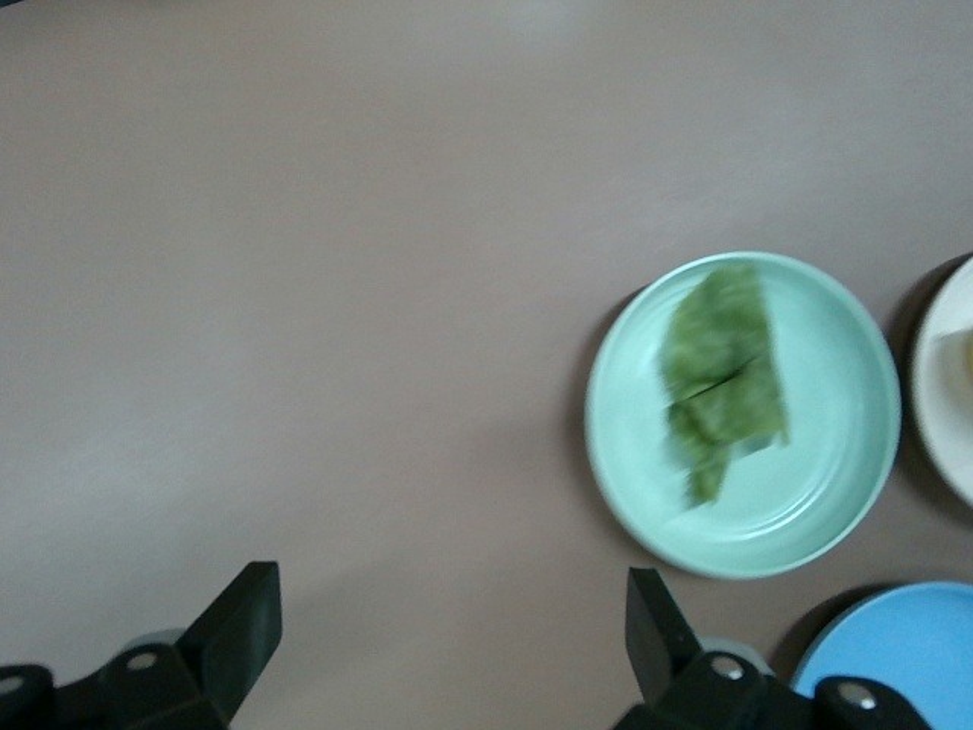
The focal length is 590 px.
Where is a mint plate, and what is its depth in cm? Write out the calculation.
Location: (838, 396)
Endpoints: (742, 253), (742, 578)
Span in pixels = 578 - 253 = 325 px
Physical span ≈ 19.8 cm
Distance = focal length × physical span / span in pixels = 590 × 19.8 / 325 = 35.9 cm
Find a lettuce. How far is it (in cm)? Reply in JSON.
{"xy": [725, 377], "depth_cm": 36.5}
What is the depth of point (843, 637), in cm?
37.2
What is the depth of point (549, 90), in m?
0.374
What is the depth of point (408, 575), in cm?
35.9
